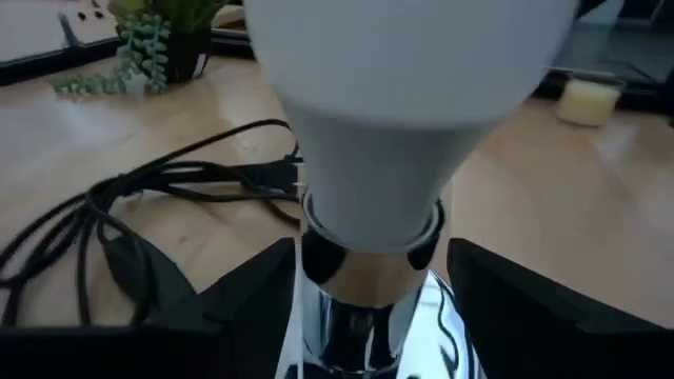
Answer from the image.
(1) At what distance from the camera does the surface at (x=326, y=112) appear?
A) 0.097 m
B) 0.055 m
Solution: B
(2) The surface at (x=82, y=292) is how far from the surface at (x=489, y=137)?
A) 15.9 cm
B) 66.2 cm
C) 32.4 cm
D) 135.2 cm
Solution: C
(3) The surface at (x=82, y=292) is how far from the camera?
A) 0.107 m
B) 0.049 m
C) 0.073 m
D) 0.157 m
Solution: D
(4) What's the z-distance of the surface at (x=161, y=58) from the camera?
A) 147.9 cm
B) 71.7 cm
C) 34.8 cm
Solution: C
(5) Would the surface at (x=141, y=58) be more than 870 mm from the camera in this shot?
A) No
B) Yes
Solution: A
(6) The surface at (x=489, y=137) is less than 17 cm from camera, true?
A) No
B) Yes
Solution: A
